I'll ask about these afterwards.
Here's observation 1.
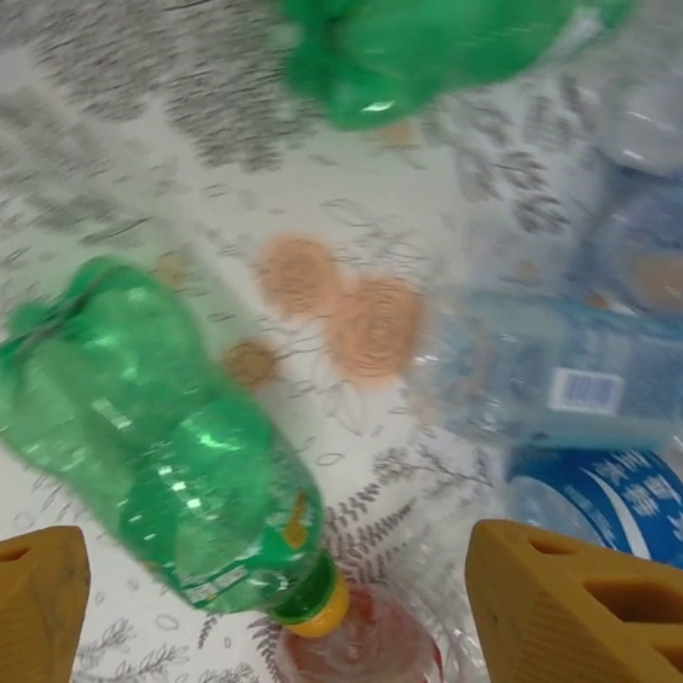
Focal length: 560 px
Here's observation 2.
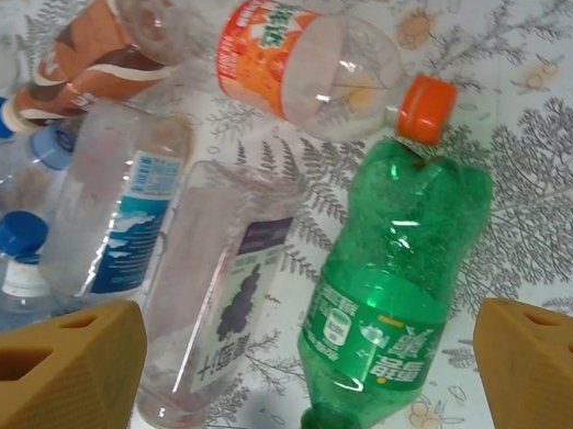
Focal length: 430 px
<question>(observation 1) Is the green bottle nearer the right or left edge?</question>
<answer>left</answer>
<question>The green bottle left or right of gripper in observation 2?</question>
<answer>right</answer>
